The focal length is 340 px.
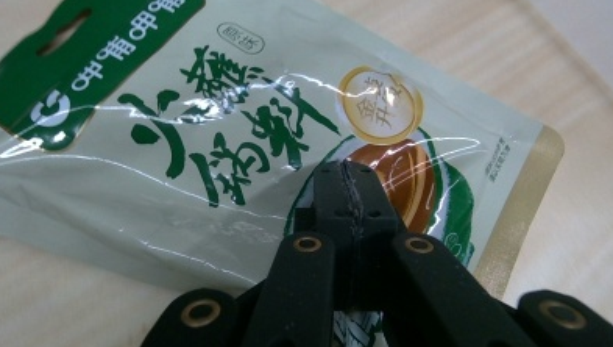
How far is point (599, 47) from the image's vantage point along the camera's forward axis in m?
0.132

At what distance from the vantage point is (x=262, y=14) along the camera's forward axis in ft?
0.415

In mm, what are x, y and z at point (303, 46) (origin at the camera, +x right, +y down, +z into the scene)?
(-1, -47, 125)

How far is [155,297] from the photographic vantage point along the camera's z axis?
10.6 centimetres

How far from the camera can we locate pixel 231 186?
94mm

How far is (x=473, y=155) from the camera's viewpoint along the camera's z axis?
0.118 metres

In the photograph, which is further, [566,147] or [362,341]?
[566,147]

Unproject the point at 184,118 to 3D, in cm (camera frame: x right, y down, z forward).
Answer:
(-4.1, -1.9, 11.4)

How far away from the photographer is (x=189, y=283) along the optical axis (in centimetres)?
10.6

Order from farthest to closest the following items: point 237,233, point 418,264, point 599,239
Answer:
point 599,239 > point 237,233 > point 418,264

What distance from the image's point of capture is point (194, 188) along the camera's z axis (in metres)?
0.093

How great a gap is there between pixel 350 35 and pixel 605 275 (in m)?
0.123

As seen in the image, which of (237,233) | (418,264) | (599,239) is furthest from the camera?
(599,239)

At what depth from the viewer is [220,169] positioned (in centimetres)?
10.1

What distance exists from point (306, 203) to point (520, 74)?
0.102 m

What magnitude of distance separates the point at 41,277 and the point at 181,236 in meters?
0.048

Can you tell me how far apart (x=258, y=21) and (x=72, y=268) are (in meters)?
0.104

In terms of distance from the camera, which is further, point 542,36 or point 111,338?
point 542,36

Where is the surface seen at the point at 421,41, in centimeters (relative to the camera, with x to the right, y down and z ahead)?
(4.6, -5.2, 13.2)

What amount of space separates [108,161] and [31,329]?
54mm

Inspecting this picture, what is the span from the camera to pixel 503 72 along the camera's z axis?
0.130 metres

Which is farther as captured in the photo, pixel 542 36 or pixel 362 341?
pixel 542 36

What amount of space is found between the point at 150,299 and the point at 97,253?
0.90 inches
